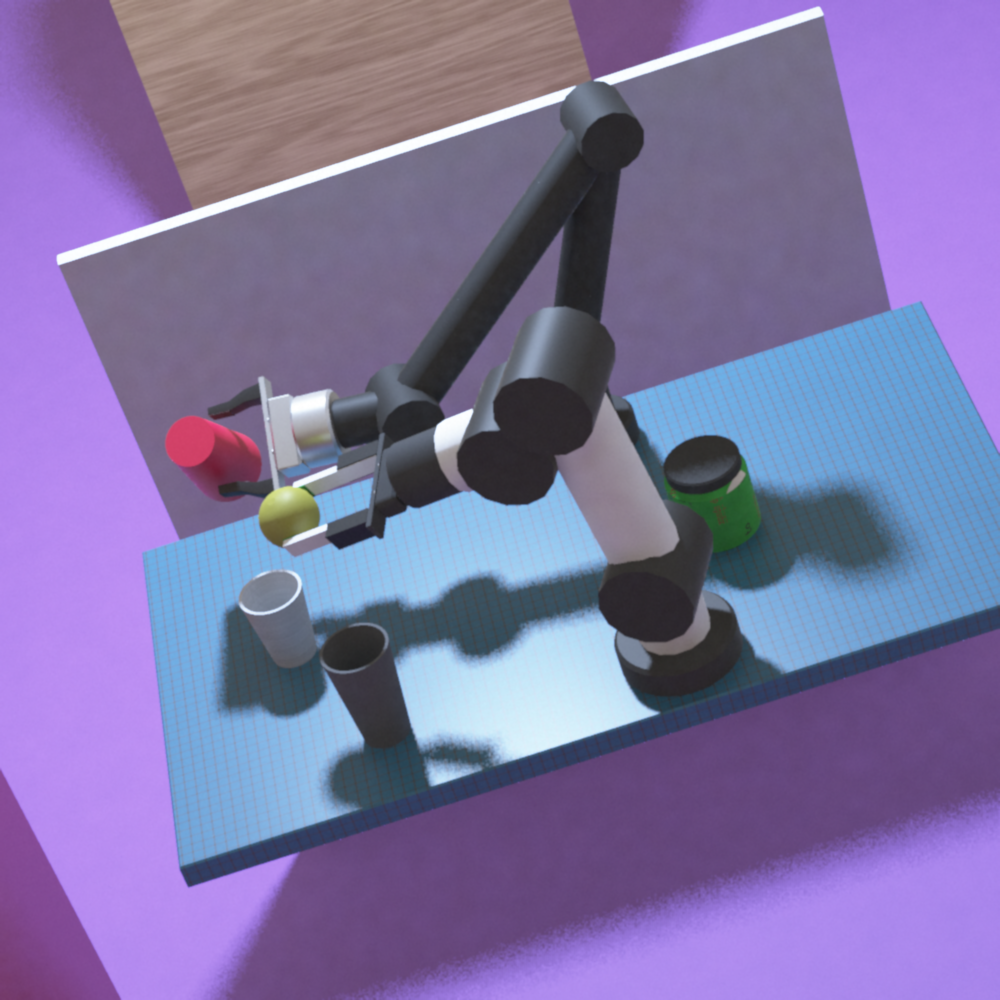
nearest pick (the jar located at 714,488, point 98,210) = The jar located at 714,488
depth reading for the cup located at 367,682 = 2.9 m
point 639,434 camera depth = 3.2 m
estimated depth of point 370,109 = 4.9 m
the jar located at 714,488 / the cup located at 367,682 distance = 0.4 m
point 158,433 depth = 3.6 m
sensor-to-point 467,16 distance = 4.8 m
